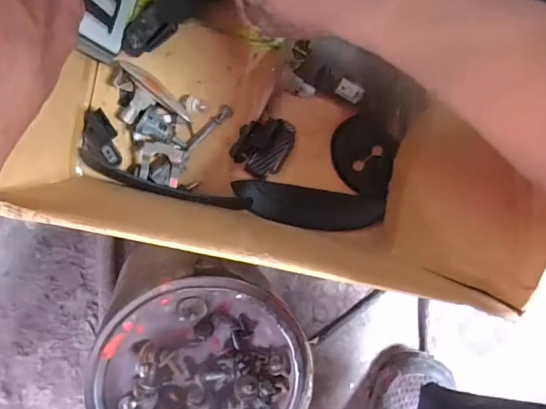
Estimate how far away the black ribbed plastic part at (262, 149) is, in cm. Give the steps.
Edges: (283, 119), (250, 175)
Physical size ≈ 6.5 cm
Size in the image = √((283 − 250)² + (175 − 119)²) = 65 px
Focal length ≈ 420 px
Depth = focal length × physical size / size in the image = 420 × 6.5 / 65 = 42.0 cm
